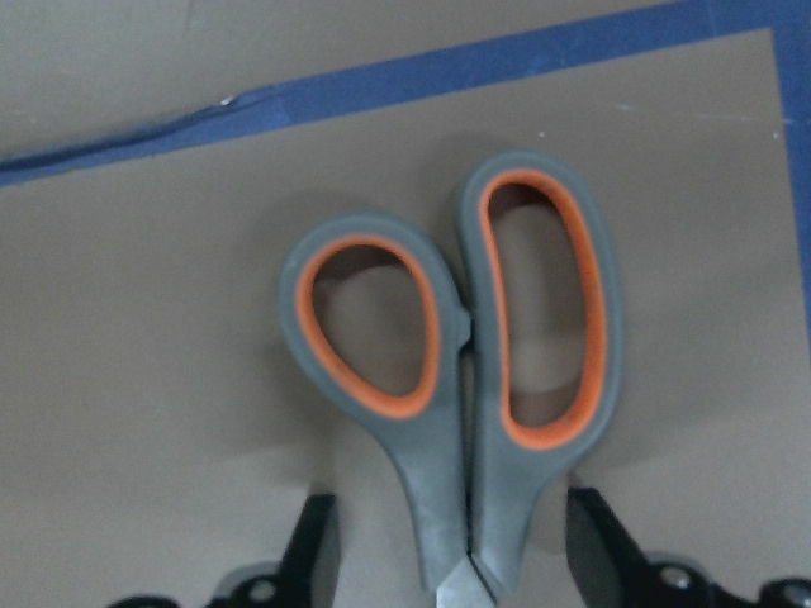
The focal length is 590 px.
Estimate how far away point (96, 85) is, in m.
0.134
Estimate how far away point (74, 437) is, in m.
0.143
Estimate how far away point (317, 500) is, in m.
0.146
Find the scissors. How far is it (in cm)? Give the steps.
Position in the image: (469, 545)
Endpoints: (373, 434), (619, 295)
Size in pixels = √((619 - 373)² + (434 - 295)²) = 283 px
True size ≈ 6.7 cm
Depth = focal length × true size / size in pixels = 590 × 6.7 / 283 = 14.0 cm
